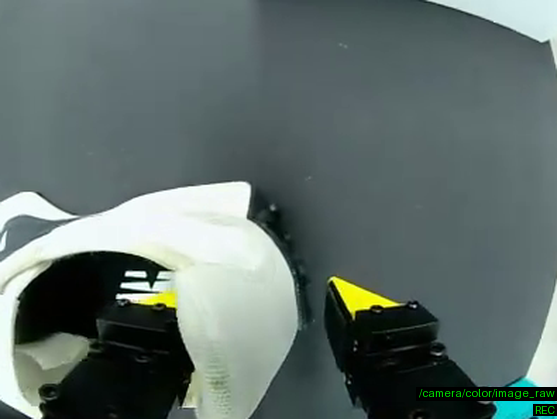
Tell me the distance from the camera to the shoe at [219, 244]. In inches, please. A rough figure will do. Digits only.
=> 4
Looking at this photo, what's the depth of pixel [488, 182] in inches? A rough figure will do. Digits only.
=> 7
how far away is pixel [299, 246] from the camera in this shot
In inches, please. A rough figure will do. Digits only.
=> 7
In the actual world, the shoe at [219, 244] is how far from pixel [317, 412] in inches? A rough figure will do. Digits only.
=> 8
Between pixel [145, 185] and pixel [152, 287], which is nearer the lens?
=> pixel [152, 287]
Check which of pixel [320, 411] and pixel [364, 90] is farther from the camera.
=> pixel [320, 411]
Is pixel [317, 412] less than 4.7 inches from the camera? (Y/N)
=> N
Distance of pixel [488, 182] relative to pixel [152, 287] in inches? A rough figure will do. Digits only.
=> 9
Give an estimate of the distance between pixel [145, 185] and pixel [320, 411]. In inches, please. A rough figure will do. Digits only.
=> 8
